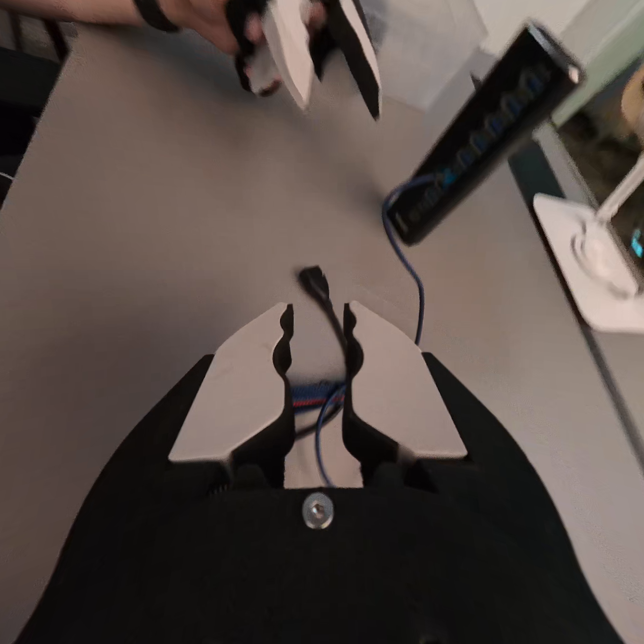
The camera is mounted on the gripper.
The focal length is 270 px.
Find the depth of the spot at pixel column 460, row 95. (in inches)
19.0 in.
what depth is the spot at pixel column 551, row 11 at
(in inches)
86.2 in.
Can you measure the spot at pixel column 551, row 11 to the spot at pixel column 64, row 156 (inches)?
146.6 in.
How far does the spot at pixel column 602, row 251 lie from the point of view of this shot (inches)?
16.2 in.
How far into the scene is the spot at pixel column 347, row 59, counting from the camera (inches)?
8.9 in.
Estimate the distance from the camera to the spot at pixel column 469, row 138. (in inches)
8.3 in.
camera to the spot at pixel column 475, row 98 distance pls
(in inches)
7.8 in.
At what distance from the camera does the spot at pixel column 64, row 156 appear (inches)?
8.5 in.
